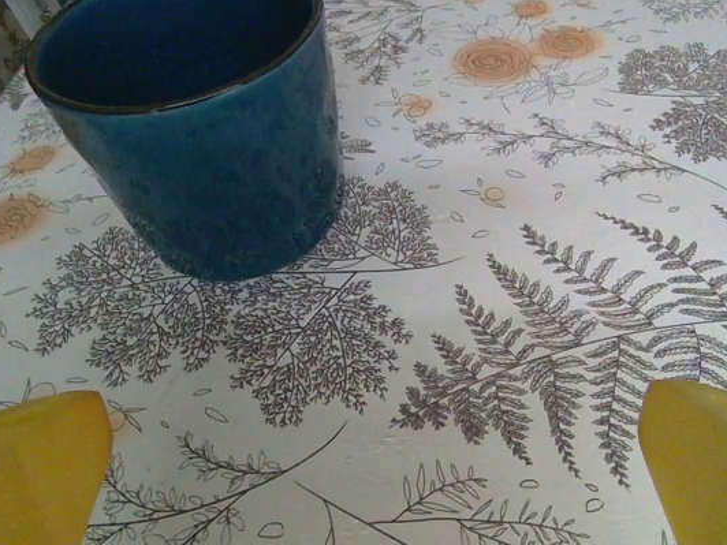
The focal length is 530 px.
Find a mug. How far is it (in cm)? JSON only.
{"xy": [187, 115], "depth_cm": 13.7}
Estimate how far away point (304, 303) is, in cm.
19.2
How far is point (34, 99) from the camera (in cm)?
29.7
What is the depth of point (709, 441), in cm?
7.5
